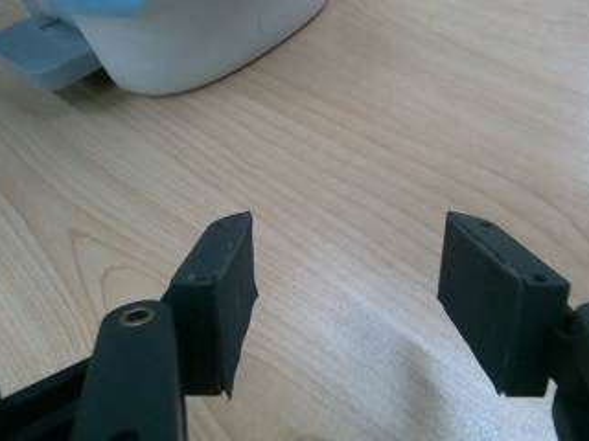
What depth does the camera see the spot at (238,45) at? approx. 8.7in
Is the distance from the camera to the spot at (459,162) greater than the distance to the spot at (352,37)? no
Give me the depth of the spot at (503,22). approx. 9.3in
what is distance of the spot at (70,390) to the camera approx. 2.6in
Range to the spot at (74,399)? approx. 2.6in
